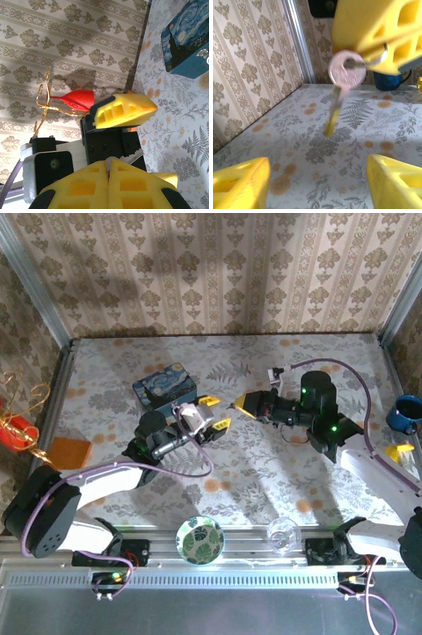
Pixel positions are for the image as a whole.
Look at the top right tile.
The fingertips would draw level with the key at column 346, row 70 after a forward move of 6 mm.
In the left-right direction, the key at column 346, row 70 is displaced from the claw by 12 mm right.
In my own camera frame, to point at the key at column 346, row 70 I have to go up.
